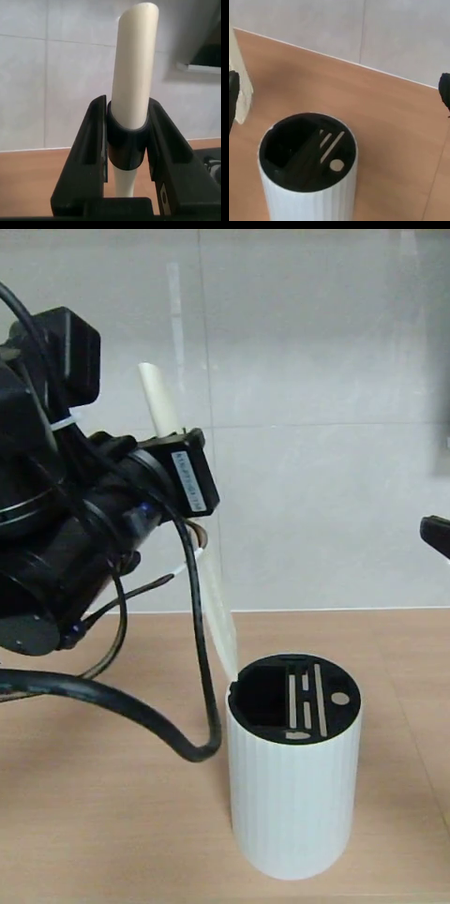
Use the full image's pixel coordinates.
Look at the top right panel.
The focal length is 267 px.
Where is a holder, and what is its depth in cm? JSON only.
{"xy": [306, 201], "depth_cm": 35.4}
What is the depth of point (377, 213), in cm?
53.5
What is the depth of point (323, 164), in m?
0.39
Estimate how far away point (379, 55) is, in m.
0.84
